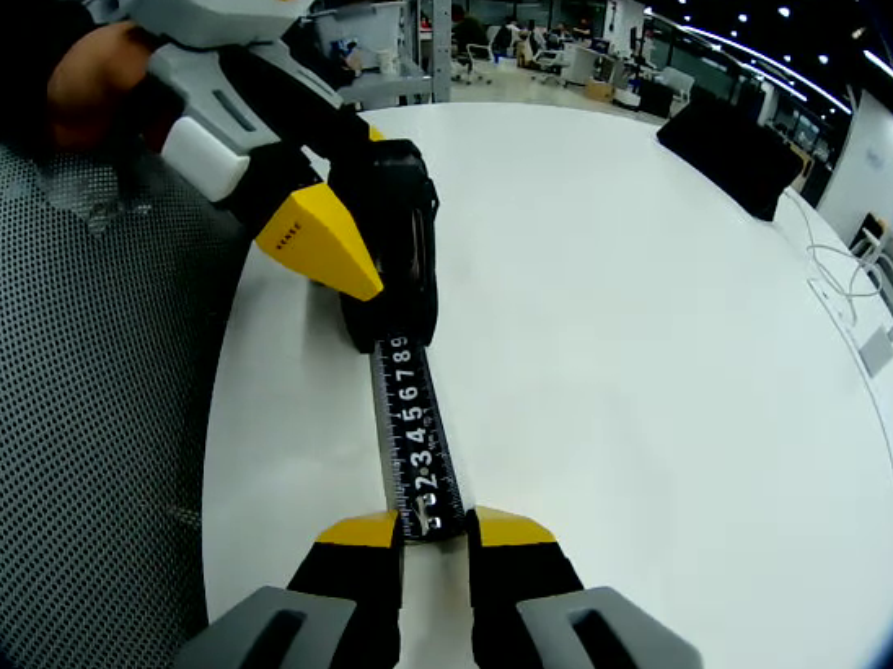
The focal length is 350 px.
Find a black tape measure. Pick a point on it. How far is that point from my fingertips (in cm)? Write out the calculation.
Where the fingertips would meet: pixel (435, 507), depth ~ 12.5 cm
Black tape measure: pixel (429, 502), depth ~ 11.5 cm
Ahead = object depth - fingertip depth = 11.5 - 12.5 = -1.0 cm
Right of the fingertips ~ -0.3 cm
Down from the fingertips ~ -0.7 cm
Total distance = sqrt(ahead**2 + right**2 + down**2) = sqrt((-1.0)**2 + (-0.3)**2 + (-0.7)**2) = 1.3 cm
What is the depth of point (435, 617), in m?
0.102
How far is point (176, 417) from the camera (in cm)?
15.2
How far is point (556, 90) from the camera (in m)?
2.842
